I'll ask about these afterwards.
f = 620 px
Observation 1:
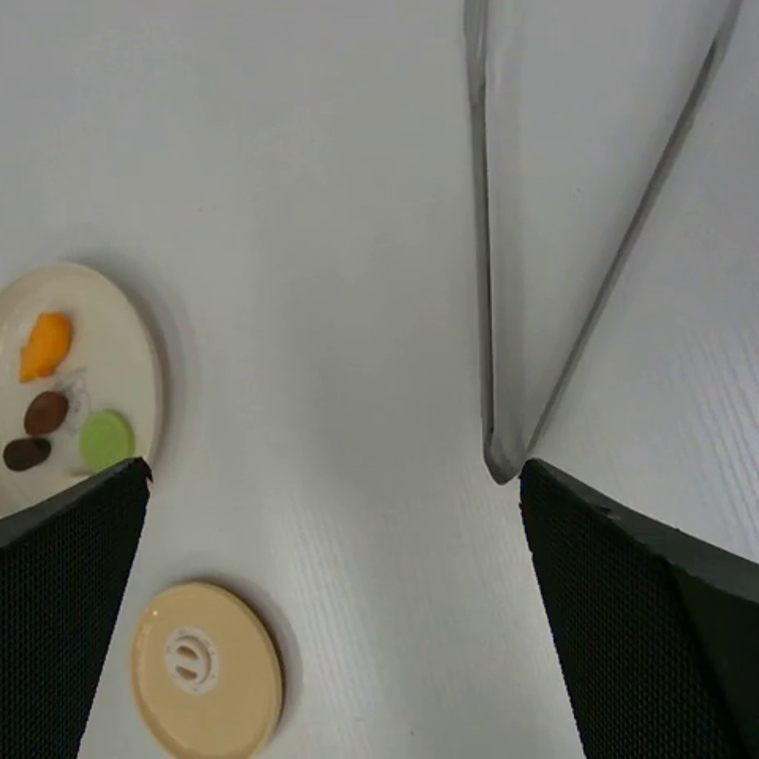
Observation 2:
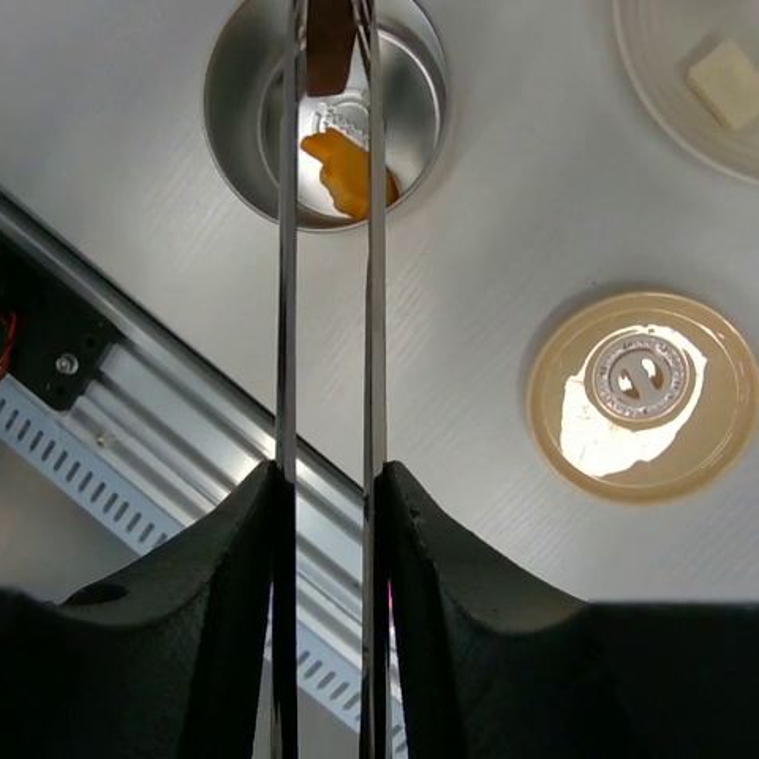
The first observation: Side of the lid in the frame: left.
